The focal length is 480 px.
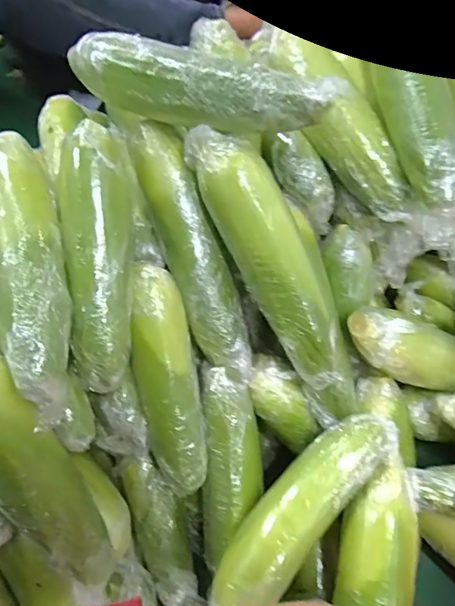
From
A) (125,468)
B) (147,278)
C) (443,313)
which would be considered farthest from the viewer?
(443,313)

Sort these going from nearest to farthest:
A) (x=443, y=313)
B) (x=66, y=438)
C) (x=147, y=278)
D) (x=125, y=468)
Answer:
(x=66, y=438)
(x=147, y=278)
(x=125, y=468)
(x=443, y=313)

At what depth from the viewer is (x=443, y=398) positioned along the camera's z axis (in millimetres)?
460

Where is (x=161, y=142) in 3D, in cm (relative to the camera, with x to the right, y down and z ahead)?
(-5.5, -13.2, 39.2)

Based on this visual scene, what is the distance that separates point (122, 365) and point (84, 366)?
0.029 meters

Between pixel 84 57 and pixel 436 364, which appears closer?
pixel 84 57

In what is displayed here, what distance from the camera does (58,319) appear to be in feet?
1.075

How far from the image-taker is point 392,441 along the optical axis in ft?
1.248

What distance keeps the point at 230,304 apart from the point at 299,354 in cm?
7.2

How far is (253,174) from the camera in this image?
365mm

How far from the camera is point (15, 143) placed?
37.9cm

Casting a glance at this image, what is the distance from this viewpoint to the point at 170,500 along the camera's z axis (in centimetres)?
44.3

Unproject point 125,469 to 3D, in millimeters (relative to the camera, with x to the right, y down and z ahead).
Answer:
(-96, 157, 446)

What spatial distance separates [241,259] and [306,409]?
0.499 feet

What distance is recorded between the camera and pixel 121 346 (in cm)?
36.8

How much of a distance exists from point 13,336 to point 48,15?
2.023 ft

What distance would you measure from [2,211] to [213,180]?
0.520ft

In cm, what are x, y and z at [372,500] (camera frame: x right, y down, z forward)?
(11.5, 15.7, 37.8)

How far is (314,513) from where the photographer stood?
0.369 m

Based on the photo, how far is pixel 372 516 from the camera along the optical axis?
0.372 m

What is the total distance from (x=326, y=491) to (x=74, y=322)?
9.17 inches

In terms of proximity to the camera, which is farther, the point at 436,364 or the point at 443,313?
the point at 443,313
